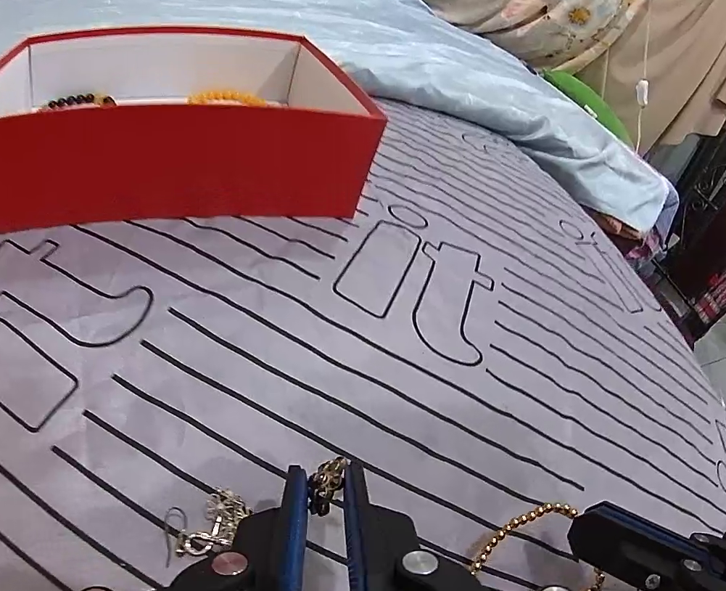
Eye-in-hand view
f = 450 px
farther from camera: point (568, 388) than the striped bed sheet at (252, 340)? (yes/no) Yes.
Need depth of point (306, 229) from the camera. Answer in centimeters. 23.7cm.
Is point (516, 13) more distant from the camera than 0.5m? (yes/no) Yes.
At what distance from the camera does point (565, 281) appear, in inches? I'd estimate 11.6in.
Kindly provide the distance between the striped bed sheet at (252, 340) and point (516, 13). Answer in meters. Approximately 1.303m.
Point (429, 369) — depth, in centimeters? Approximately 19.7cm.
